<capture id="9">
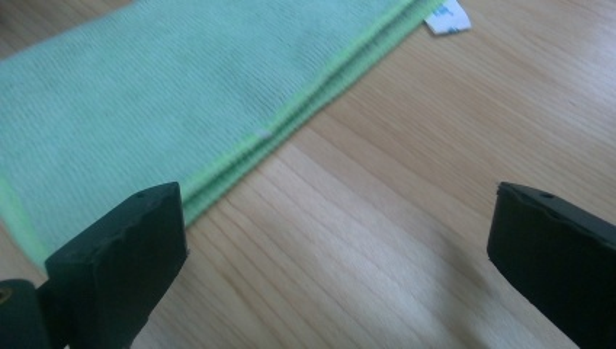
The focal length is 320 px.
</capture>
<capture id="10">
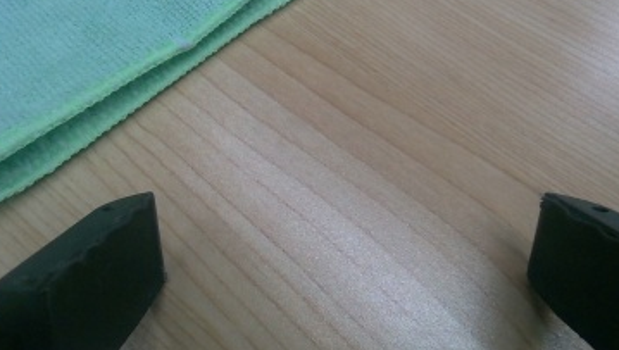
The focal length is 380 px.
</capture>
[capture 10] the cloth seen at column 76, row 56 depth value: 12.4 centimetres
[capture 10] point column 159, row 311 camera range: 9.2 centimetres
